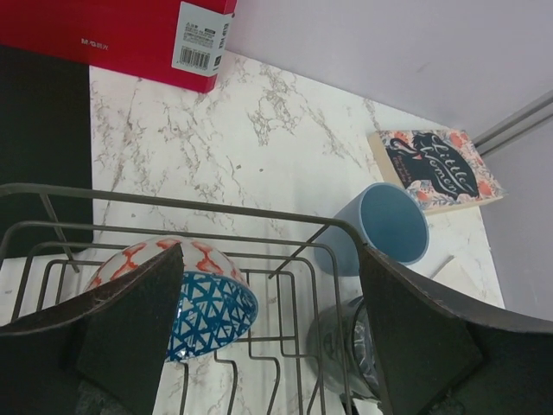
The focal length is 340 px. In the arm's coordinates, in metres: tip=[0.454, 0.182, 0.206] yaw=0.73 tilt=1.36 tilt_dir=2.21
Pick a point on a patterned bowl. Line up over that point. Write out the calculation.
Patterned bowl: pixel (218, 303)
Where the gripper would land: (204, 312)
Error right in the picture ≈ 0.008 m
Error up in the picture ≈ 0.006 m
Picture right, in the arm's axes = (cos(yaw), sin(yaw)) = (cos(0.73), sin(0.73)) = (0.745, 0.667)
Picture up, in the arm's axes = (-sin(yaw), cos(yaw)) = (-0.667, 0.745)
Move = error right × picture right + error up × picture up = 0.008 × (0.745, 0.667) + 0.006 × (-0.667, 0.745) = (0.002, 0.010) m
New position = tip + move = (0.454, 0.182) + (0.002, 0.010) = (0.456, 0.192) m
Length of the move = √(0.002² + 0.010²) = 0.010 m
Lined up already (within 0.02 m)? 0.010 < 0.02, so yes
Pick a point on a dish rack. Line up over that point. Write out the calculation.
Dish rack: pixel (45, 192)
Where the gripper would land: (204, 312)
Error right in the picture ≈ -0.112 m
Error up in the picture ≈ 0.049 m
Picture right, in the arm's axes = (cos(yaw), sin(yaw)) = (cos(0.73), sin(0.73)) = (0.745, 0.667)
Picture up, in the arm's axes = (-sin(yaw), cos(yaw)) = (-0.667, 0.745)
Move = error right × picture right + error up × picture up = -0.112 × (0.745, 0.667) + 0.049 × (-0.667, 0.745) = (-0.116, -0.038) m
New position = tip + move = (0.454, 0.182) + (-0.116, -0.038) = (0.338, 0.144) m
Length of the move = √((-0.116)² + (-0.038)²) = 0.122 m
Lined up already (within 0.02 m)? 0.122 ≥ 0.02, so no
